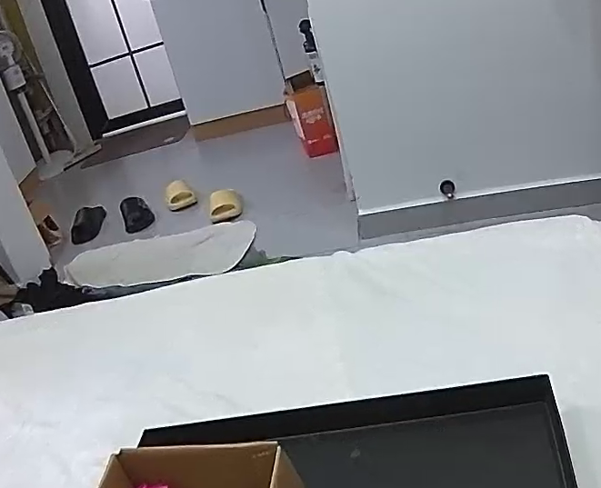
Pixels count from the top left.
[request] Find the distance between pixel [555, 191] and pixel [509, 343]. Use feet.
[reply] 4.2ft
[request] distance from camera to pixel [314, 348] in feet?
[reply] 2.6ft
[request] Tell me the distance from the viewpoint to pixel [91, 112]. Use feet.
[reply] 11.8ft
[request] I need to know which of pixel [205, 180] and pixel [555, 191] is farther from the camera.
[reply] Pixel [205, 180]
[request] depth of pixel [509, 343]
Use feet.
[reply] 2.3ft
